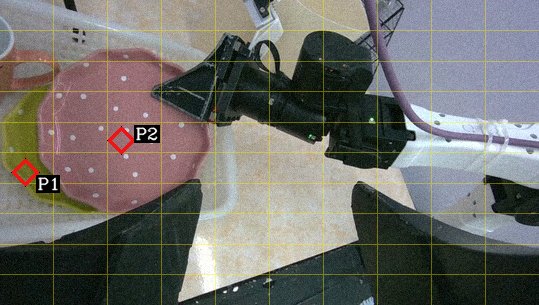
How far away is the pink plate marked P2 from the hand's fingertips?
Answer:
26.0 cm.
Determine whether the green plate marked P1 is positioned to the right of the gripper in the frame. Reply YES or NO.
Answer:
NO.
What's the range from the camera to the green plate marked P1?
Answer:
31.0 cm.
